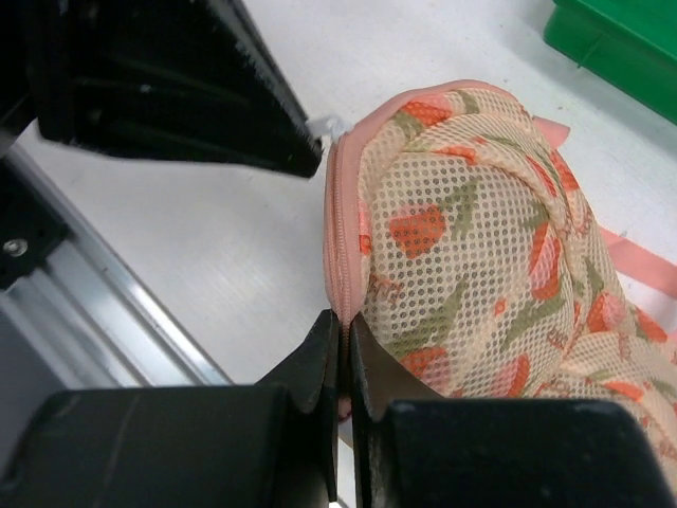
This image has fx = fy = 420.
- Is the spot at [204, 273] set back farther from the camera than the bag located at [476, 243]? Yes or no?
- Yes
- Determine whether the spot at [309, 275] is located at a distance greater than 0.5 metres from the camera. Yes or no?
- No
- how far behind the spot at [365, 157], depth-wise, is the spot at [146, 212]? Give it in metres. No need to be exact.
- ~0.17 metres
